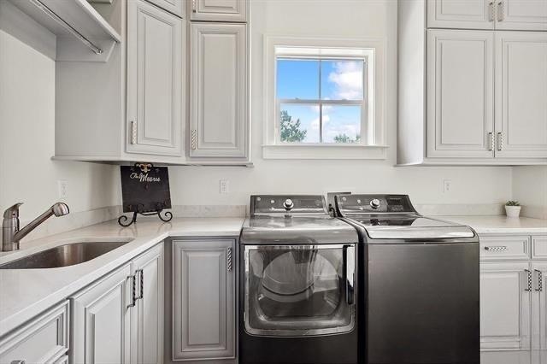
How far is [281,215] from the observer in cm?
234

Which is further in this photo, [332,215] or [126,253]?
[332,215]

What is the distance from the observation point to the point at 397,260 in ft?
5.92

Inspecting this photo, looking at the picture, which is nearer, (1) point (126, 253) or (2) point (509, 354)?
(1) point (126, 253)

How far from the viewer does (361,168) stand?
264 cm

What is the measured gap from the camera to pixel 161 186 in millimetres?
2320

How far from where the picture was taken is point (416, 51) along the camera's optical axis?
2387mm

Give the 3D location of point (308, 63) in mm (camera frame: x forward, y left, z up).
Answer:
(2734, -299, 999)

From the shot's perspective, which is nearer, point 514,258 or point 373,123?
point 514,258

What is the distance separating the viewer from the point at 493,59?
232 cm

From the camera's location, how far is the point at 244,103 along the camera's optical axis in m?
2.21

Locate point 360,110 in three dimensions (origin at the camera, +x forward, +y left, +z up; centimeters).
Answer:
(277, -74, 61)

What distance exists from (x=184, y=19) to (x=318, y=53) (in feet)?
3.66

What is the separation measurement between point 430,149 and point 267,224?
129 centimetres

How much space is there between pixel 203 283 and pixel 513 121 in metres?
2.41

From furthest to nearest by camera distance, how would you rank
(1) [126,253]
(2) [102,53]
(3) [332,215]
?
1. (3) [332,215]
2. (2) [102,53]
3. (1) [126,253]

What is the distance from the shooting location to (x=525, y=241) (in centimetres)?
204

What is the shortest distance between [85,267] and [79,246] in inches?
22.8

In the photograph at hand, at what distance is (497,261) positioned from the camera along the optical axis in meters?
2.03

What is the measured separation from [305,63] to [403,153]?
1096 millimetres

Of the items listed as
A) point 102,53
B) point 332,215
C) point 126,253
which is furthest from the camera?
point 332,215

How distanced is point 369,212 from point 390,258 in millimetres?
641

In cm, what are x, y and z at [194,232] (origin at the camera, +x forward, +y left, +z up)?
(188, 46, -30)
